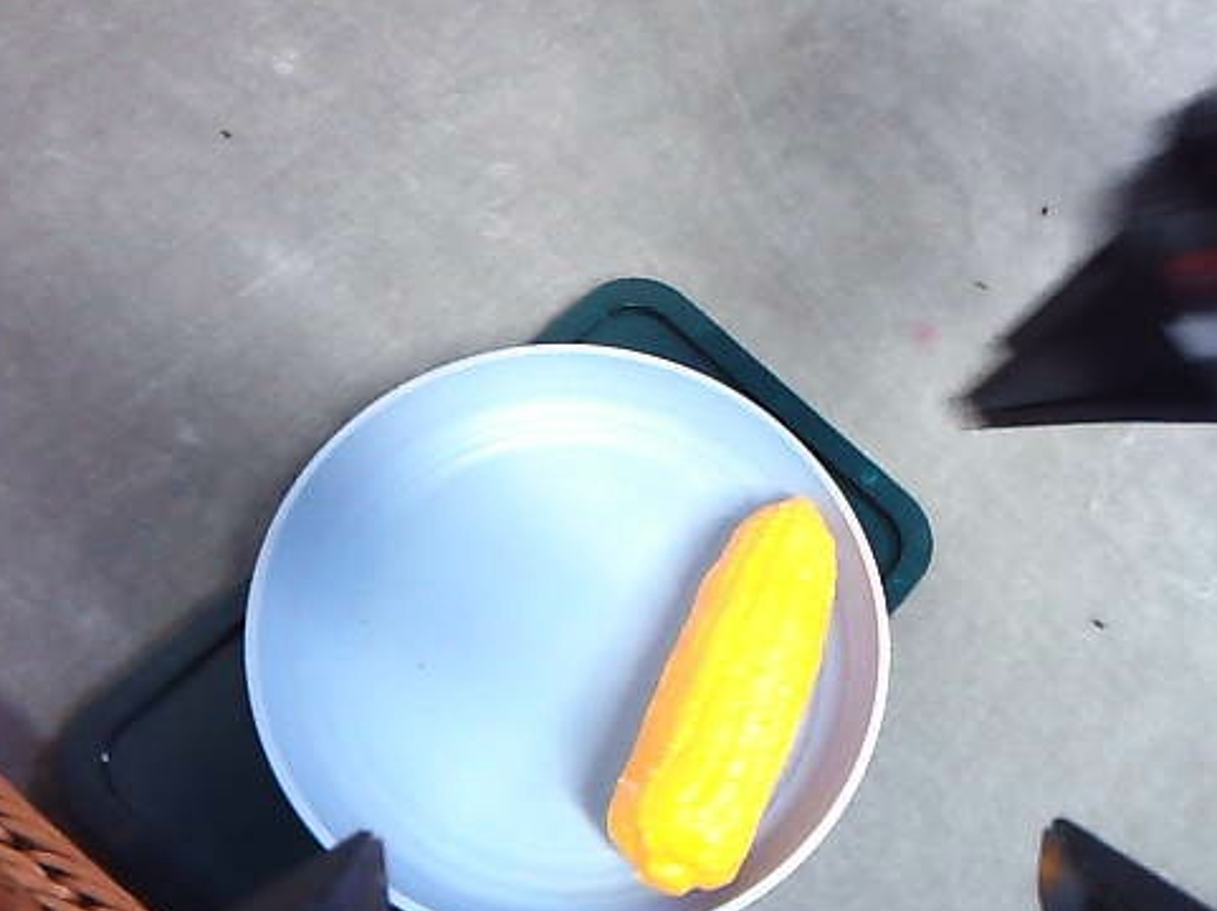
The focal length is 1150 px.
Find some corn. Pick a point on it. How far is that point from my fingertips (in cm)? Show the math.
Where the fingertips would meet: at (727, 857), depth ≈ 12.3 cm
Corn: at (735, 692), depth ≈ 34.6 cm
Forward = object depth - fingertip depth = 34.6 - 12.3 = 22.3 cm
Right of the fingertips ≈ 0.4 cm
Down from the fingertips ≈ 0.4 cm
Straight-line distance = sqrt(forward^2 + right^2 + down^2) = sqrt(22.3^2 + 0.4^2 + 0.4^2) = 22.3 cm
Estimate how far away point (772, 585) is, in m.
0.367
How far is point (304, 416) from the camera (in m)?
0.404
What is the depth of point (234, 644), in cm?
36.8
